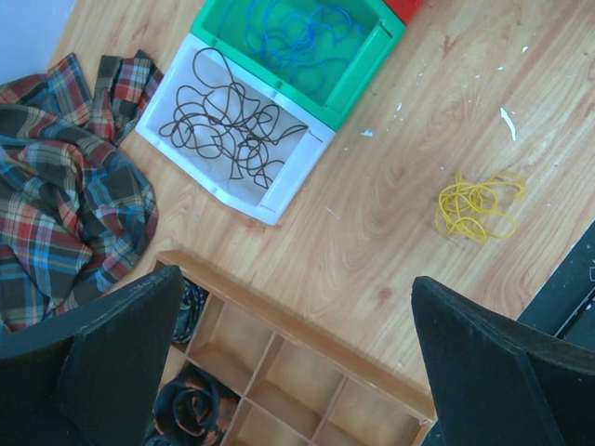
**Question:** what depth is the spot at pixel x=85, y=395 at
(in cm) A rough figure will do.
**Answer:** 8

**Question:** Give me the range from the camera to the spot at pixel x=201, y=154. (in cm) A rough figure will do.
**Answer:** 48

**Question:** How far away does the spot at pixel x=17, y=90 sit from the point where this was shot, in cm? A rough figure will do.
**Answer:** 57

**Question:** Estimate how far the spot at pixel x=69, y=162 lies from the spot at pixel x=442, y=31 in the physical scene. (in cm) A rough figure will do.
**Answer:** 47

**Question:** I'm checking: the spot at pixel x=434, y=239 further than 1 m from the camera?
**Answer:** nope

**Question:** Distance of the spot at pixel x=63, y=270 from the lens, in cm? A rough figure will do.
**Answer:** 52

